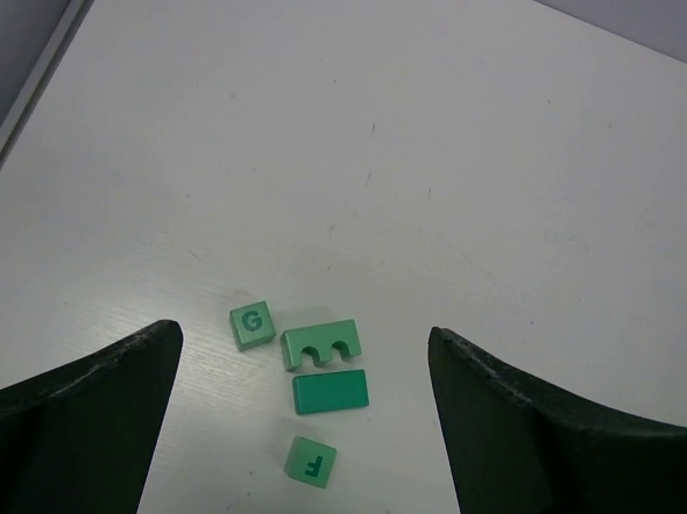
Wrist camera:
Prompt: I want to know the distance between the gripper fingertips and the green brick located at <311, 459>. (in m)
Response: Around 0.220 m, I'd say.

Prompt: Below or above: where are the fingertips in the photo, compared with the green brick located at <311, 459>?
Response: In the photo, the fingertips are above the green brick located at <311, 459>.

